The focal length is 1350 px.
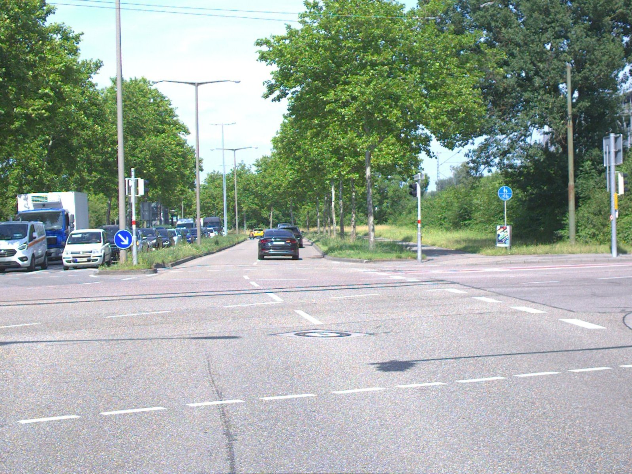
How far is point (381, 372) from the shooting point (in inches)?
507

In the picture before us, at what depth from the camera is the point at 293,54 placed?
58789mm

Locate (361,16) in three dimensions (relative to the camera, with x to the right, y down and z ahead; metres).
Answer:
(1.91, -9.24, 57.22)

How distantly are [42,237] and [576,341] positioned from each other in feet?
126

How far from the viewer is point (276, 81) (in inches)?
2359

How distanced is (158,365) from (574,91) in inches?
2221

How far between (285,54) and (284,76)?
1.01 meters

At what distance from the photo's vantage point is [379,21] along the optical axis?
5625cm

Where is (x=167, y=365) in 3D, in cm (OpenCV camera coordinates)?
(-148, 128, 1351)

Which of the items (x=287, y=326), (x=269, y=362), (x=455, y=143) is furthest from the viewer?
(x=455, y=143)

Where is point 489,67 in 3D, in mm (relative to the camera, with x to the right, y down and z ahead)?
(8262, -8022, 64497)

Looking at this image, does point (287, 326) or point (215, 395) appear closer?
point (215, 395)

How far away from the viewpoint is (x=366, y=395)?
1136cm

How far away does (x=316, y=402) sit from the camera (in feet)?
35.6

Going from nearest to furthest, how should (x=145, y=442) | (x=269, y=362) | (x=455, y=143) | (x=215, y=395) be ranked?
(x=145, y=442)
(x=215, y=395)
(x=269, y=362)
(x=455, y=143)

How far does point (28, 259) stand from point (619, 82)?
2952cm

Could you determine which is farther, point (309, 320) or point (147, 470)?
point (309, 320)

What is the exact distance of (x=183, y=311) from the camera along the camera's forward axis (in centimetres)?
2156

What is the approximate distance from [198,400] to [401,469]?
322 cm

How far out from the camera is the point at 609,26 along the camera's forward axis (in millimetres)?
66945

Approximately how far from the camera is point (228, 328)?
18.0 metres

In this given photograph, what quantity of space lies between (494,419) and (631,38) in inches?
2164

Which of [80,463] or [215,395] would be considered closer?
[80,463]
